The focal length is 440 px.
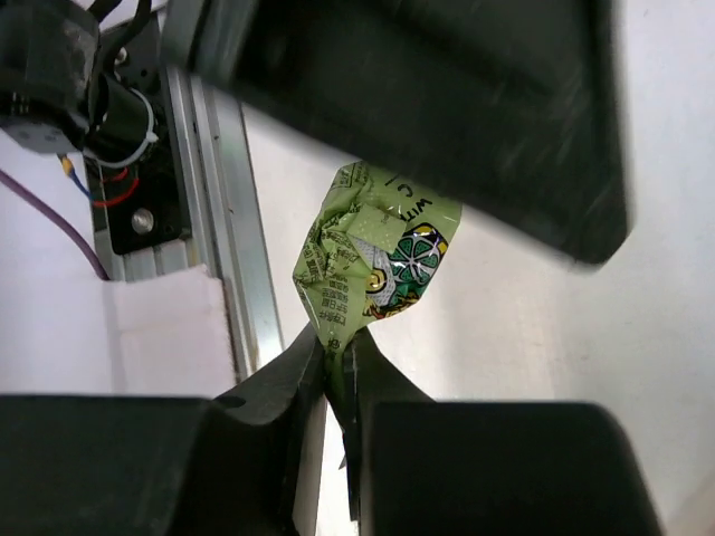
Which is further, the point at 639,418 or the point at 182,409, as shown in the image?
the point at 639,418

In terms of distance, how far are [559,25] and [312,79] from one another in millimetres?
44

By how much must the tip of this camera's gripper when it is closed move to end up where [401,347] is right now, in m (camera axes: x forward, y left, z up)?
(0.156, -0.037, -0.034)

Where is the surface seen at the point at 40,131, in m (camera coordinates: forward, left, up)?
(0.265, 0.195, 0.088)

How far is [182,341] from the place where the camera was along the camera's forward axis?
343 mm

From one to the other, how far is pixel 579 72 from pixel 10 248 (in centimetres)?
48.3

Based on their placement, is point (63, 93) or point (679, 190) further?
point (679, 190)

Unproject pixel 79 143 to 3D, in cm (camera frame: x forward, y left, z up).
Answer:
(29.3, 18.8, 8.9)

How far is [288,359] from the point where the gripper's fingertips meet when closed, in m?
0.05

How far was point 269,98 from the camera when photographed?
0.234ft

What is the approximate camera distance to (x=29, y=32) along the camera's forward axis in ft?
0.78

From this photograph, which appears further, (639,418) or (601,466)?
(639,418)

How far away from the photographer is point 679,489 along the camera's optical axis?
0.26 metres

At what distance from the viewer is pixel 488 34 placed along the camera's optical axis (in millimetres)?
73

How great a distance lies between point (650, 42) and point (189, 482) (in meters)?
0.37

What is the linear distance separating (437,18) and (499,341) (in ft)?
0.82

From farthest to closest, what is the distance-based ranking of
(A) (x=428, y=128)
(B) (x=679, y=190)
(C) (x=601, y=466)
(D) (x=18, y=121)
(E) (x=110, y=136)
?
1. (E) (x=110, y=136)
2. (B) (x=679, y=190)
3. (D) (x=18, y=121)
4. (A) (x=428, y=128)
5. (C) (x=601, y=466)

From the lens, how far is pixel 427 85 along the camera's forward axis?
7.6 cm

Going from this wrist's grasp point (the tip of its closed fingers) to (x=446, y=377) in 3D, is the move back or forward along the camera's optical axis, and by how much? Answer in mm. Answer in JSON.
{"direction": "forward", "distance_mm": 147}

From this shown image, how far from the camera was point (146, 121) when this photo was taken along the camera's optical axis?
0.35 m

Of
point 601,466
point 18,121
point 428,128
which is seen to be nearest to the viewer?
point 601,466

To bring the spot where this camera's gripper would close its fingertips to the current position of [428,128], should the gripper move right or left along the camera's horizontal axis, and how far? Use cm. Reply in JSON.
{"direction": "right", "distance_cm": 1.9}

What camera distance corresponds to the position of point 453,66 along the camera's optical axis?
75 mm

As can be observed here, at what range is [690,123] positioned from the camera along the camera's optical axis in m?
0.28

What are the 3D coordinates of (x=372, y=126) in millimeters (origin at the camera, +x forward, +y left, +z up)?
(78, -3, 26)

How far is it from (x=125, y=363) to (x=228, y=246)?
0.13 metres

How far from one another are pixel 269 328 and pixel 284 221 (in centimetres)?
8.2
